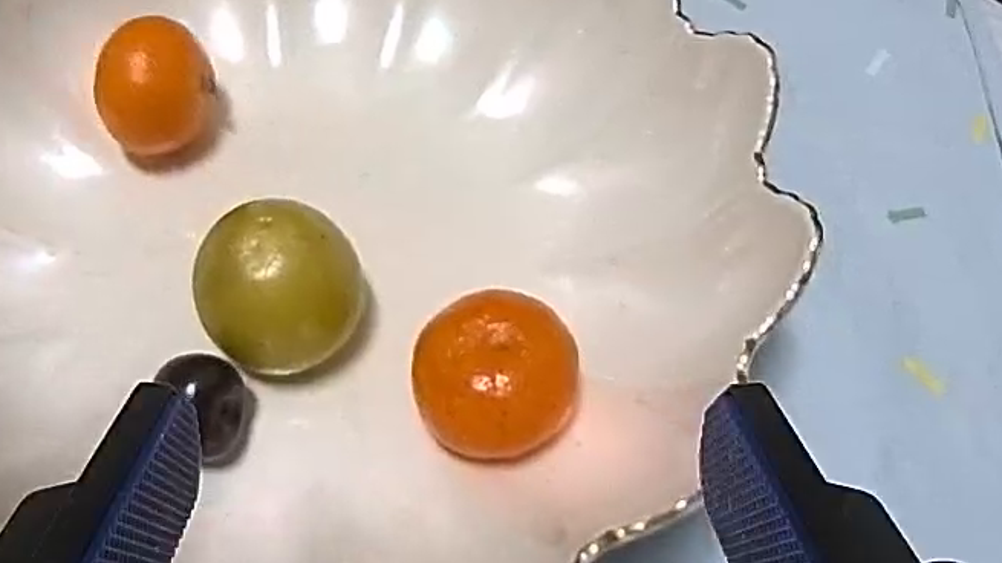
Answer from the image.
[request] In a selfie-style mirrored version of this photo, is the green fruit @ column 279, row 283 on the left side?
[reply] no
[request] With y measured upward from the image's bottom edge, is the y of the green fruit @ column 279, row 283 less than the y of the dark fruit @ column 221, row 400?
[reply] no
